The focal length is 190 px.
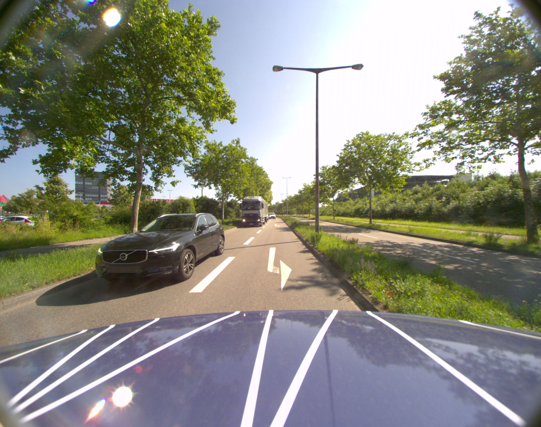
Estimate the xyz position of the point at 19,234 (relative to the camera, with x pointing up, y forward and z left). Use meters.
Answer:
(-1.05, 10.54, 14.01)

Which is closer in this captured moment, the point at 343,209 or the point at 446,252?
the point at 446,252

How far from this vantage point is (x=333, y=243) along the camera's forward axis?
8241 millimetres

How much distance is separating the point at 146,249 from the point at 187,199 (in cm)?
2609

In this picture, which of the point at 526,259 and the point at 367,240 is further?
the point at 367,240

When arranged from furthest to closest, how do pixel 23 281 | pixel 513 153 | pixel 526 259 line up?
pixel 513 153
pixel 526 259
pixel 23 281

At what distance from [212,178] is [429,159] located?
18.3 meters

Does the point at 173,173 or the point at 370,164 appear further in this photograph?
the point at 370,164

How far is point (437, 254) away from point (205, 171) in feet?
62.4

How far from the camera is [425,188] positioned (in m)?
37.2

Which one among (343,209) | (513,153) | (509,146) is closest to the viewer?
(509,146)

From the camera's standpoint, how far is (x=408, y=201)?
35.2 metres

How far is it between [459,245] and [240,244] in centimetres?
1155

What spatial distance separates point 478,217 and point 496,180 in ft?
29.0

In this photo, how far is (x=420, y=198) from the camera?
33999 millimetres

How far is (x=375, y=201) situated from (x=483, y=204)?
32702mm

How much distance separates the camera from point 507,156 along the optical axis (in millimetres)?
10718

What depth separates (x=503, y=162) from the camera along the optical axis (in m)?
11.5

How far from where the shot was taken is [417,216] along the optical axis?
30093 millimetres

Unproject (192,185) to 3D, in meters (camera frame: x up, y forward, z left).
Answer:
(3.45, 21.66, 9.00)

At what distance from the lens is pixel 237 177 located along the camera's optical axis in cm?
2443

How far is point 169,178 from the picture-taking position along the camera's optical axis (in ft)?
39.2

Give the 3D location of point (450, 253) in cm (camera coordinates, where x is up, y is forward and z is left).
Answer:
(-160, 811, -766)
